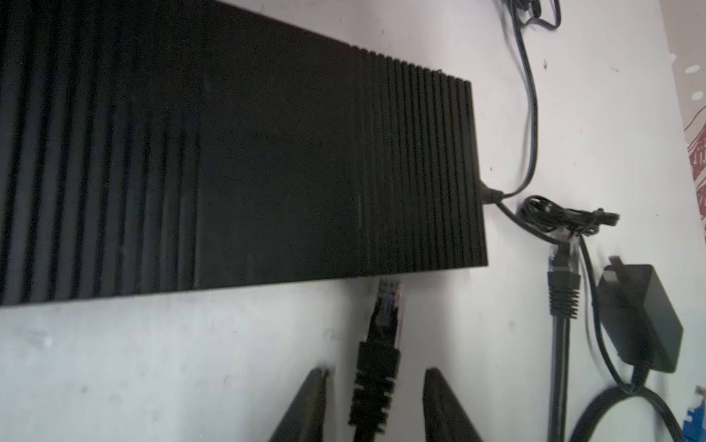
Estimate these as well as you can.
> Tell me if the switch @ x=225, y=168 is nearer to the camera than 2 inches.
Nope
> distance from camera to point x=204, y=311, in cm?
9.0 centimeters
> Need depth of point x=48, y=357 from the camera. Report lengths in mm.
76 millimeters
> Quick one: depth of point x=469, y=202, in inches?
4.1 inches
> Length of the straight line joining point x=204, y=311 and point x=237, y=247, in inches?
1.2 inches
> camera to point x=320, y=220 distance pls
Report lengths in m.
0.081 meters
